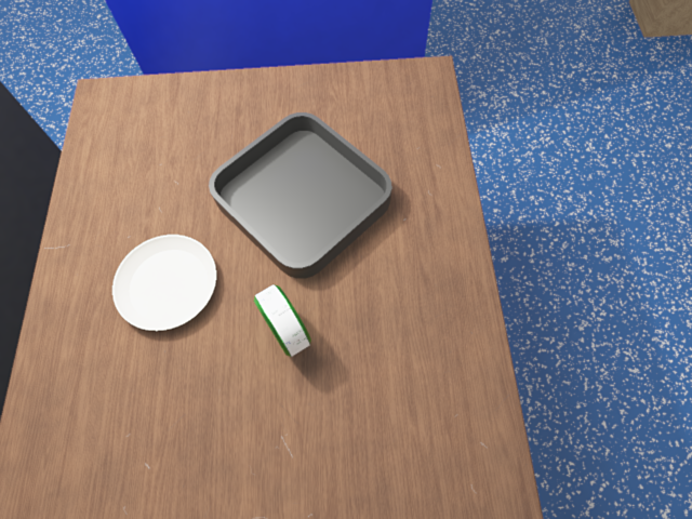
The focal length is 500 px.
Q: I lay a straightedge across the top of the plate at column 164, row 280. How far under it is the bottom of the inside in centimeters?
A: 1.5cm
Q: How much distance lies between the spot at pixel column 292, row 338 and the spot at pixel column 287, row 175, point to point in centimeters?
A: 27.7cm
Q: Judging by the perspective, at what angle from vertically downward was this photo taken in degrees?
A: 25 degrees
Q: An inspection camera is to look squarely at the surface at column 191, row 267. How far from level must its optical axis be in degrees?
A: 90 degrees
